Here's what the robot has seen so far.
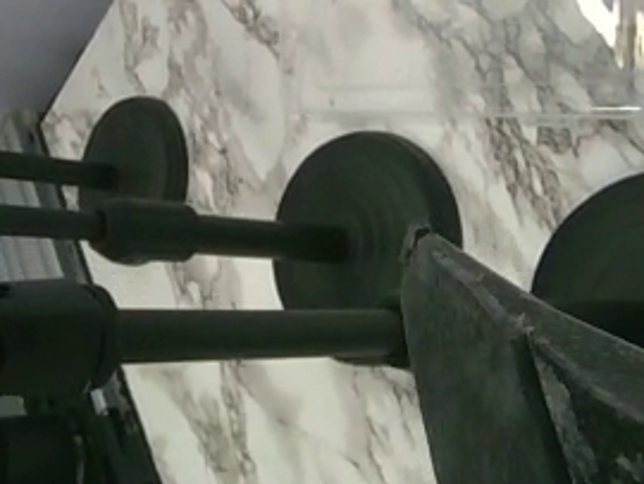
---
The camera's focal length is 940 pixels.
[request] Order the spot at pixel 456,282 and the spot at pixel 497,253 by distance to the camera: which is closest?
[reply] spot at pixel 456,282
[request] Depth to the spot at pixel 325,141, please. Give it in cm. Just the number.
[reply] 46.6
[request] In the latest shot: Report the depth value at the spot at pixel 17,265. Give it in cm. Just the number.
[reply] 72.3
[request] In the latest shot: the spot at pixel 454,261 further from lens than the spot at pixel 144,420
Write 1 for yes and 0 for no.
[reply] 0
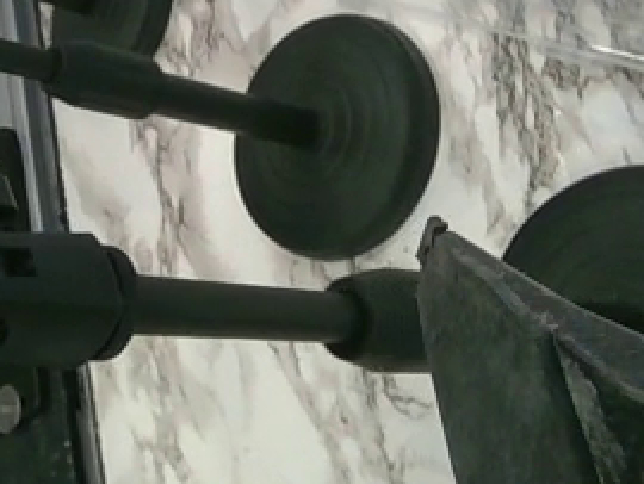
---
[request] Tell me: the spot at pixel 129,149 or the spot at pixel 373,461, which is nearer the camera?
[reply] spot at pixel 373,461
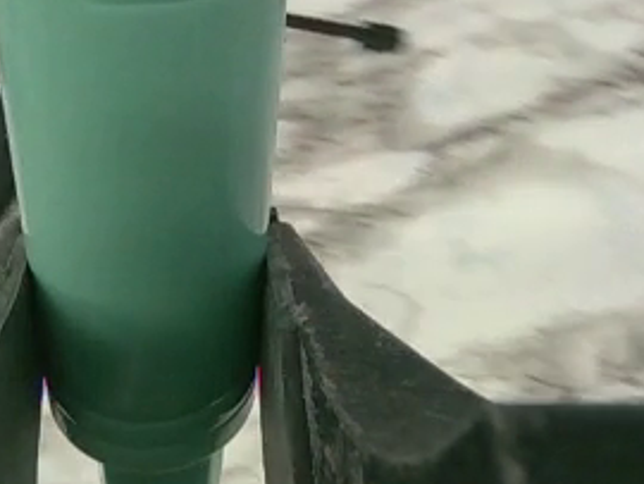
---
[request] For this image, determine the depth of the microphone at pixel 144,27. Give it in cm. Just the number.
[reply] 8.7
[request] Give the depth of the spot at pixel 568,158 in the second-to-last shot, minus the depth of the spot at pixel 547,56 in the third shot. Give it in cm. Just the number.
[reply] -9.1
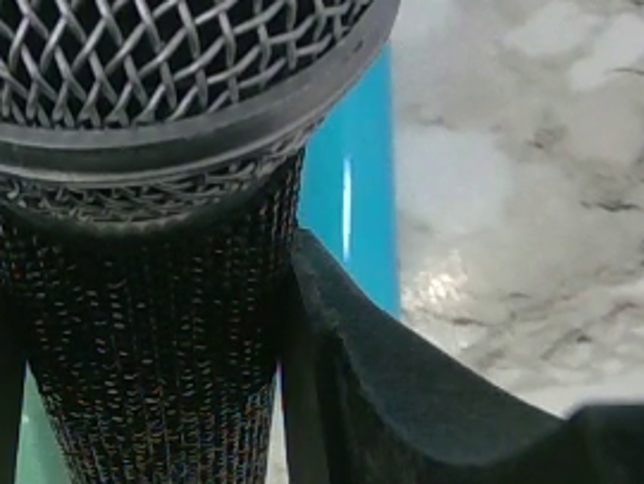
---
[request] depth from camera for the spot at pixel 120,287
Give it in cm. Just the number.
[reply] 10.4
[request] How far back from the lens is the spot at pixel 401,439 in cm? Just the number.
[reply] 7.0
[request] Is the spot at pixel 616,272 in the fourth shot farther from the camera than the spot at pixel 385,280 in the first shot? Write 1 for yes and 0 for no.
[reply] 0
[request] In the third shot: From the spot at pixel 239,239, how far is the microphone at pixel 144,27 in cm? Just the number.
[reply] 3.5
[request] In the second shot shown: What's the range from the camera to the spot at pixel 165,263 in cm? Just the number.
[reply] 50.1
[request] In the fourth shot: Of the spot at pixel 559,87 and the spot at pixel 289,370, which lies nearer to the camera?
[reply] spot at pixel 289,370
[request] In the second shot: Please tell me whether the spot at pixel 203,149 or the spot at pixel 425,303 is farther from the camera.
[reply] spot at pixel 203,149
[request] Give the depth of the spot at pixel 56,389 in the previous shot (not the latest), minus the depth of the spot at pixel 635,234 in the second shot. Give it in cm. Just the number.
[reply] -18.5
